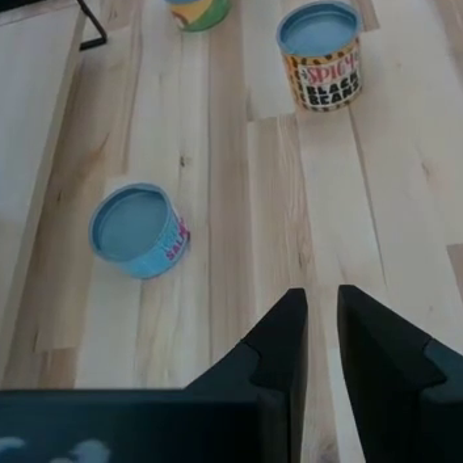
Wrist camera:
- required lateral move for the small salmon can at (138, 227): left
- the small salmon can at (138, 227) depth along approach from fingertips (meters): 0.20
